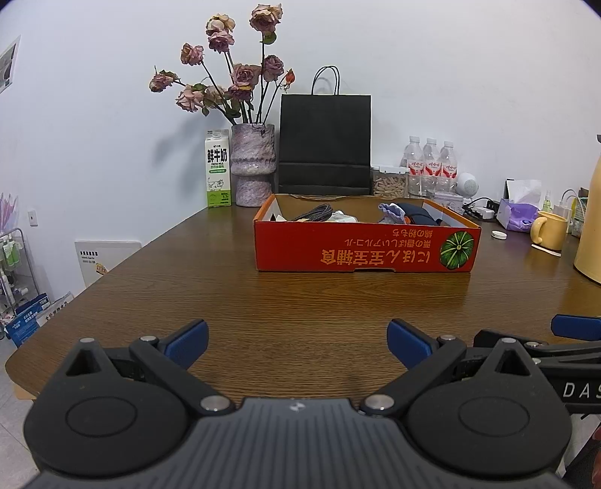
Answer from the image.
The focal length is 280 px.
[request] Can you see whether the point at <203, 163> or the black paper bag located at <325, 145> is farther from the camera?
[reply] the point at <203, 163>
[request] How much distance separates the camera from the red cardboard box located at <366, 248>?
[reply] 36 cm
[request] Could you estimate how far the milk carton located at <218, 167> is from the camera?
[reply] 78 cm
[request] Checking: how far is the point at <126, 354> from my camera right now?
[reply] 8 cm
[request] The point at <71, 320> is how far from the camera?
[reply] 25 cm
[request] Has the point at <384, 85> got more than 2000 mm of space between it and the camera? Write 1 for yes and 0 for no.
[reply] 0
